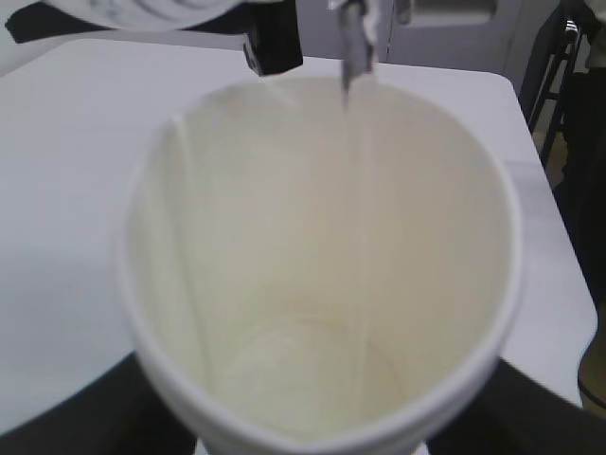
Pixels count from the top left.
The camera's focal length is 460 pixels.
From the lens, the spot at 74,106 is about 49.2 centimeters away.
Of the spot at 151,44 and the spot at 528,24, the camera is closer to the spot at 151,44.
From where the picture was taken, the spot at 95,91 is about 52.2 centimeters away.
